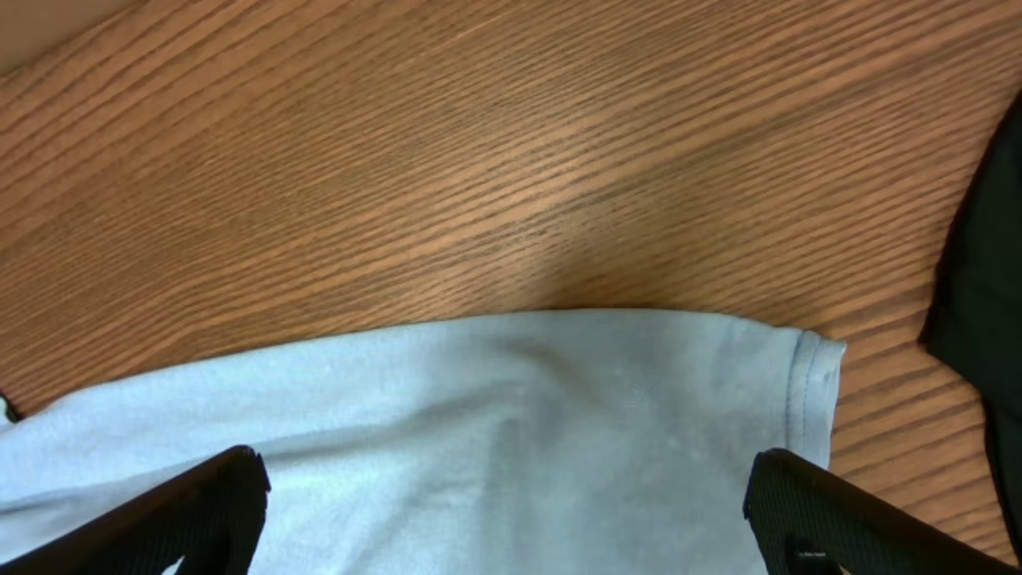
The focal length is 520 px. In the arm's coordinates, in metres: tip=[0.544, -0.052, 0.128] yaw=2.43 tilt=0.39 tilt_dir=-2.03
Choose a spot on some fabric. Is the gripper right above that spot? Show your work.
Fabric: at (519, 441)
Spot straight below the gripper: (538, 350)
Gap right in the image ≈ -0.008 m
Gap up in the image ≈ -0.040 m
Image right, in the arm's axes = (cos(yaw), sin(yaw)) = (cos(2.43), sin(2.43)) = (-0.757, 0.653)
Image up, in the arm's axes = (-sin(yaw), cos(yaw)) = (-0.653, -0.757)
Move = gap right × image right + gap up × image up = -0.008 × (-0.757, 0.653) + (-0.040) × (-0.653, -0.757) = (0.032, 0.025) m
New position = tip + move = (0.544, -0.052) + (0.032, 0.025) = (0.576, -0.027) m
Length of the move = √(0.032² + 0.025²) = 0.041 m
Lined up (within 0.02 m)? 0.041 ≥ 0.02, so no
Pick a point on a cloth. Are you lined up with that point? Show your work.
Cloth: at (970, 337)
Spot straight below the gripper: (538, 350)
Gap right in the image ≈ 0.163 m
Gap up in the image ≈ 0.011 m
Image right, in the arm's axes = (cos(yaw), sin(yaw)) = (cos(2.43), sin(2.43)) = (-0.757, 0.653)
Image up, in the arm's axes = (-sin(yaw), cos(yaw)) = (-0.653, -0.757)
Move = gap right × image right + gap up × image up = 0.163 × (-0.757, 0.653) + 0.011 × (-0.653, -0.757) = (-0.131, 0.098) m
New position = tip + move = (0.544, -0.052) + (-0.131, 0.098) = (0.413, 0.046) m
Length of the move = √((-0.131)² + 0.098²) = 0.164 m
Lined up (within 0.02 m)? 0.164 ≥ 0.02, so no
